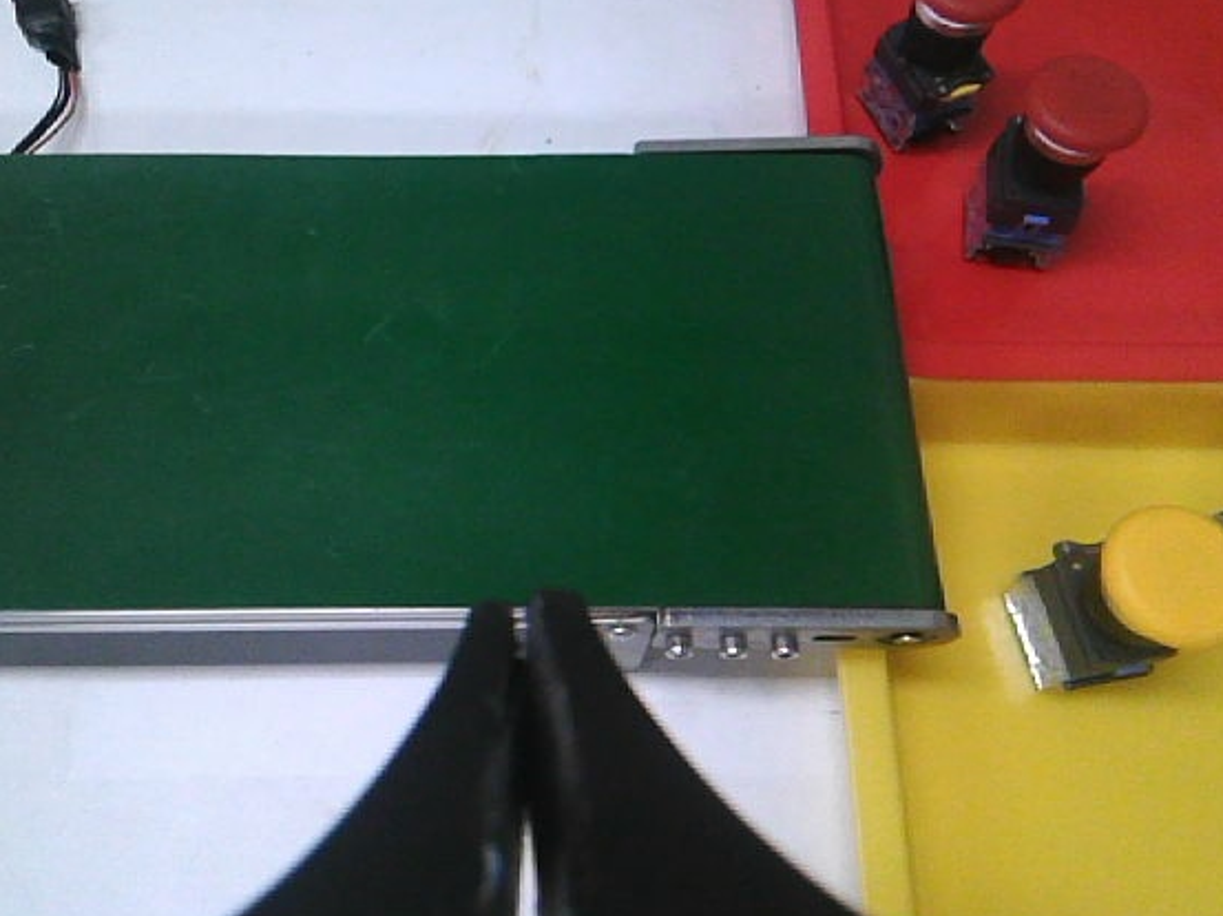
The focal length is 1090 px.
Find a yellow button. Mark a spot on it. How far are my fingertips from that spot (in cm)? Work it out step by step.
Where the fingertips would meet: at (547, 685), depth ≈ 11.7 cm
Yellow button: at (1135, 589), depth ≈ 28.4 cm
Ahead = object depth - fingertip depth = 28.4 - 11.7 = 16.7 cm
Right of the fingertips ≈ 15.6 cm
Down from the fingertips ≈ 2.1 cm
Total distance = √(ahead² + right² + down²) = √(16.7² + 15.6² + 2.1²) = 22.9 cm
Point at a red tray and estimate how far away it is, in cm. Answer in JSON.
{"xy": [1124, 257], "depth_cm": 41.1}
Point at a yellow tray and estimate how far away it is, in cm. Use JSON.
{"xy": [1058, 810], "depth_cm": 33.0}
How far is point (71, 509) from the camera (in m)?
0.308
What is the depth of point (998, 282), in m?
0.408
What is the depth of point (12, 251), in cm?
34.3
